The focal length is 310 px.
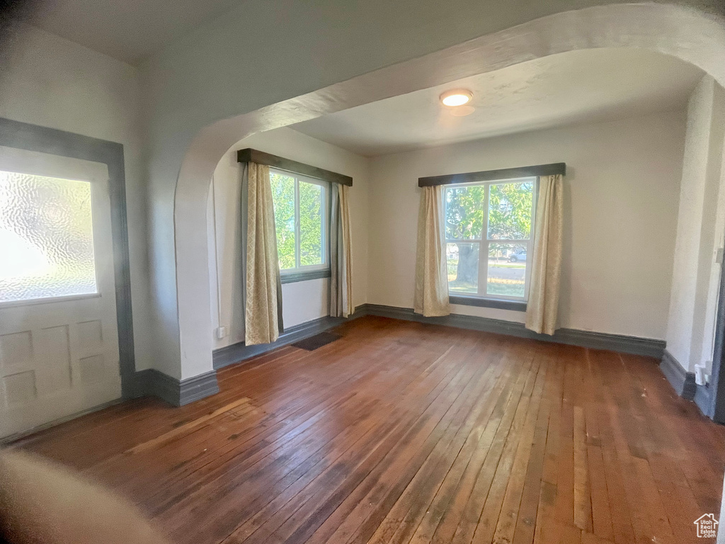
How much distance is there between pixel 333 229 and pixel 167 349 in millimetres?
2568

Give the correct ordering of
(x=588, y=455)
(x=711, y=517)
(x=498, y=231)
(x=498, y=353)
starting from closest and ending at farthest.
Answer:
(x=711, y=517) → (x=588, y=455) → (x=498, y=353) → (x=498, y=231)

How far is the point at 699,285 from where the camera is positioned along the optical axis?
254 centimetres

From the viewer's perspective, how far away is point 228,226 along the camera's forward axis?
3164 millimetres

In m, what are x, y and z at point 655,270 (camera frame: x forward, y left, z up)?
(3.41, -3.27, 0.02)

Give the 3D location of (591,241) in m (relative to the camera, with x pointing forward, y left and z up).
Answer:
(3.71, -2.77, 0.36)

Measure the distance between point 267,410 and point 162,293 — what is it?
49.4 inches

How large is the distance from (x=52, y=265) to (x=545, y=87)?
411cm

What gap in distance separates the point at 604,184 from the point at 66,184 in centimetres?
516

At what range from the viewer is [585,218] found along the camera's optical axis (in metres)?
3.72

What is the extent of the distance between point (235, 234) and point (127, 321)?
122 cm

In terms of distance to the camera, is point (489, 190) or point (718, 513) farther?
point (489, 190)

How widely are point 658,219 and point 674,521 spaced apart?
3165 millimetres

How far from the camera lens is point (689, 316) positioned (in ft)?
8.65

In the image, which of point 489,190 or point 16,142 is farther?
point 489,190

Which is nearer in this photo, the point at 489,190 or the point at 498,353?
the point at 498,353

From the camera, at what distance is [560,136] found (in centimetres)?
376

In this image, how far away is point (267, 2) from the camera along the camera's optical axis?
5.37 feet

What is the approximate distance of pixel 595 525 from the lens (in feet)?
4.59

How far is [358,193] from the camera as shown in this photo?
16.5 ft

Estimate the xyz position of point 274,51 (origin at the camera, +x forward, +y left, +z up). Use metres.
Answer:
(1.64, 0.47, 1.18)

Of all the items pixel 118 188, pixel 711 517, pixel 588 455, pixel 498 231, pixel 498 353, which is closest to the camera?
pixel 711 517

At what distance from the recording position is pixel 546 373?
9.92 feet
